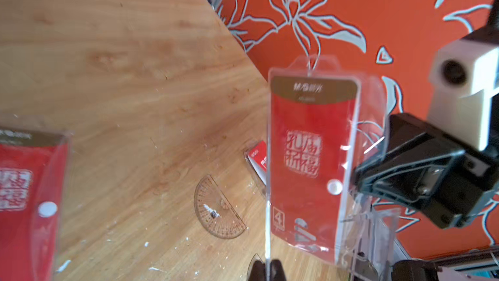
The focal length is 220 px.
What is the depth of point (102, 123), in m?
0.276
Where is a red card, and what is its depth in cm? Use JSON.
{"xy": [314, 106], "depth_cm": 17.5}
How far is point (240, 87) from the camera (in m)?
0.517
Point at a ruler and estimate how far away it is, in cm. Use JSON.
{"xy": [218, 217], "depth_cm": 32.2}
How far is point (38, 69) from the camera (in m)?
0.256
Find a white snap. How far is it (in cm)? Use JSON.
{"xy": [46, 209], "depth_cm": 19.9}
